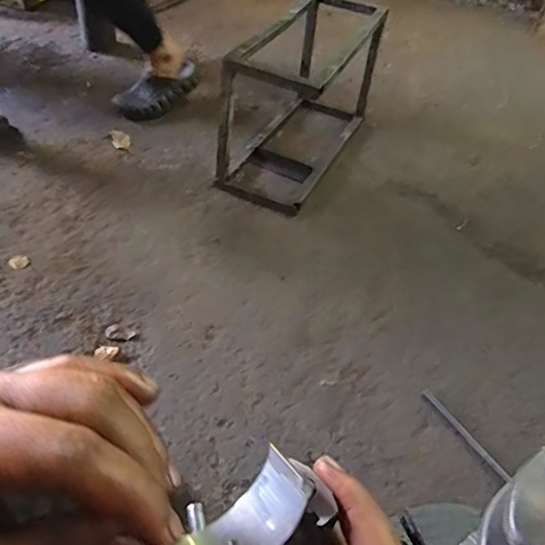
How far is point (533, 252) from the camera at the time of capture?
51.02 inches

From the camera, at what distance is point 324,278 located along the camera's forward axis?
1188 mm

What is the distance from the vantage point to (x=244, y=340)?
1063 millimetres

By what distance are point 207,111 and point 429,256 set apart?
0.773 m

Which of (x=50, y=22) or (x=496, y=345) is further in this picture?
(x=50, y=22)

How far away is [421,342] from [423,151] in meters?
0.696

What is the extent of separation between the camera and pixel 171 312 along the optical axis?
1.090 m

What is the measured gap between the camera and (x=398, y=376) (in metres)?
1.033

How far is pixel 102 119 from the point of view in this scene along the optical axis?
4.974 feet

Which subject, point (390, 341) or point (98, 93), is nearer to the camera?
point (390, 341)

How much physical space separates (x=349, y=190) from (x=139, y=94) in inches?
26.06

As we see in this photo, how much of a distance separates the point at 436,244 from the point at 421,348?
0.330 meters

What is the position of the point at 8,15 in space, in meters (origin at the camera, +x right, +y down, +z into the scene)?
(-0.926, -0.901, 1.842)

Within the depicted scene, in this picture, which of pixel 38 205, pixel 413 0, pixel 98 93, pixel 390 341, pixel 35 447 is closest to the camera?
pixel 35 447

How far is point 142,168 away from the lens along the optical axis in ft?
4.590

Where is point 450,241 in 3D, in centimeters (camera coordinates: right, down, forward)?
(43.3, -7.7, 132.3)

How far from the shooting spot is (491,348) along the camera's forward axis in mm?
1096

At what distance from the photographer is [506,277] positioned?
4.099 feet

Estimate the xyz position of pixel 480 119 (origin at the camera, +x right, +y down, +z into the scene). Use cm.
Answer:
(67.0, -49.3, 172.3)

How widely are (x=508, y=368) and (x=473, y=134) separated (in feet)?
2.845

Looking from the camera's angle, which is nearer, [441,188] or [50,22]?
[441,188]

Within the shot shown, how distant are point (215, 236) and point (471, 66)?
1.319 m

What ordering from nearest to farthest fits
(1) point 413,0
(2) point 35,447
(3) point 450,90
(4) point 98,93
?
(2) point 35,447
(4) point 98,93
(3) point 450,90
(1) point 413,0
